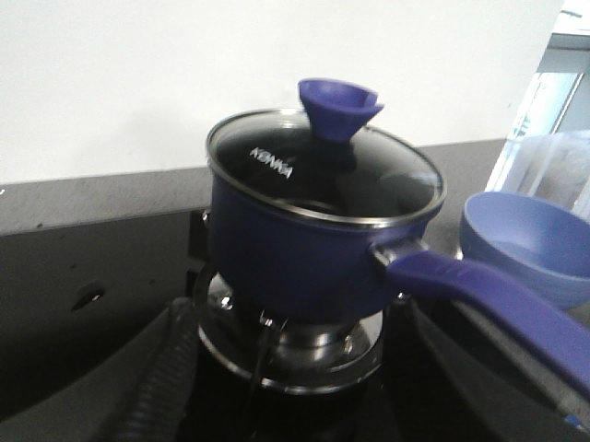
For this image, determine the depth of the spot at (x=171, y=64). approx. 499 mm
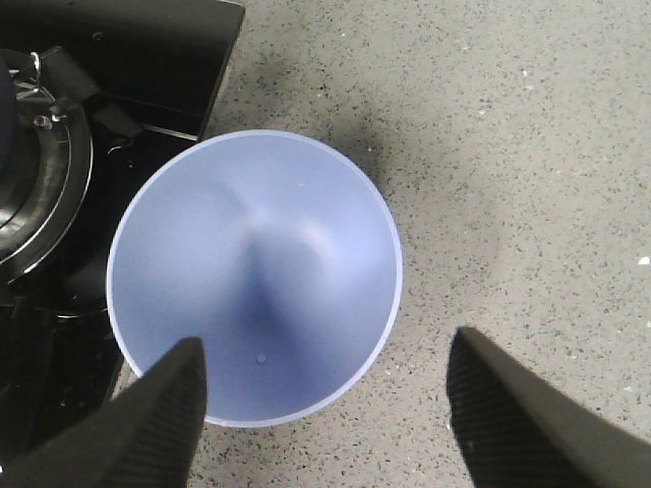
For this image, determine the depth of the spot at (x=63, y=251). approx. 335 mm
